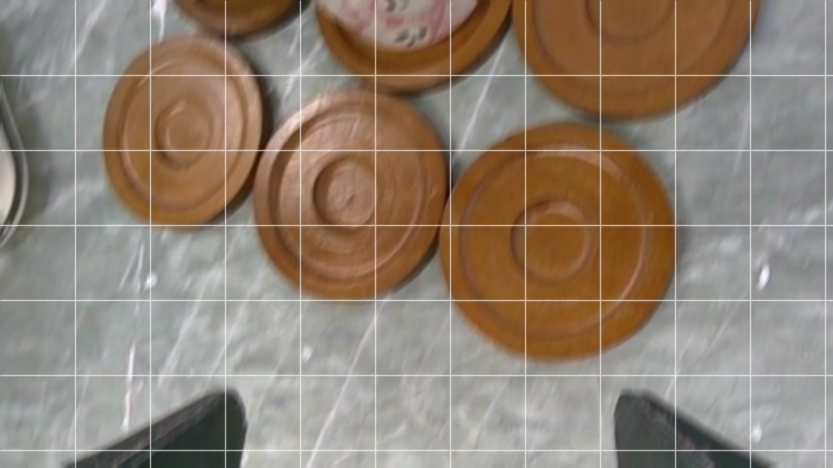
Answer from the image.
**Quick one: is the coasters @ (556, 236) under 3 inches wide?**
No.

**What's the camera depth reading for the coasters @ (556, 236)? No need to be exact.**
The depth is 14 inches.

